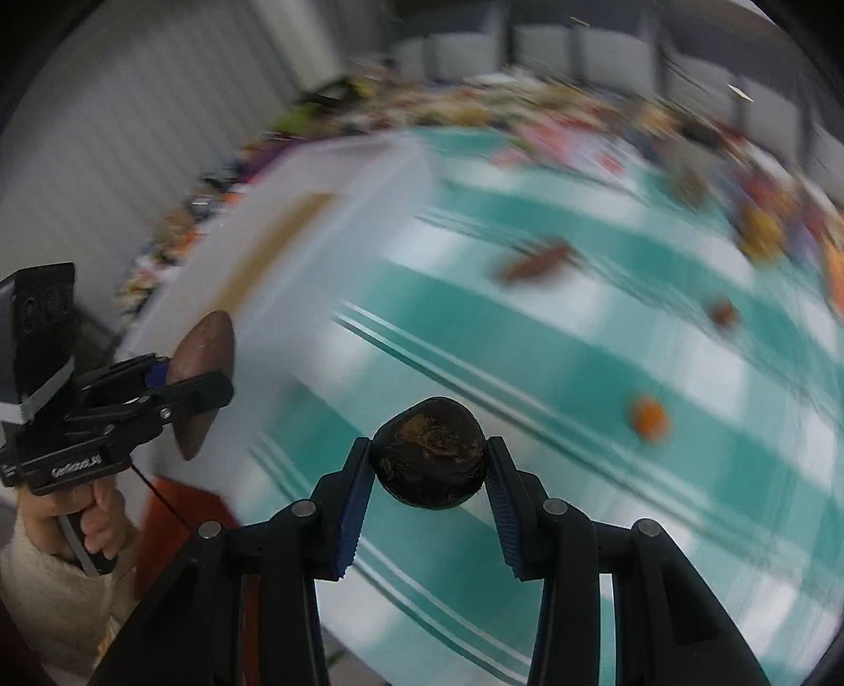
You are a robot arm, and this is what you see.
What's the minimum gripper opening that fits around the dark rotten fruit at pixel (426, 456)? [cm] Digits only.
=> 4.1
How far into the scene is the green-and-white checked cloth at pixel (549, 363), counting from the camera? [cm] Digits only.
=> 26.7
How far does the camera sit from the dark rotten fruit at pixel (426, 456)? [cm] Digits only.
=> 10.6
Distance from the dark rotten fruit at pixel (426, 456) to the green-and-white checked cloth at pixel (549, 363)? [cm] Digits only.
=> 19.6
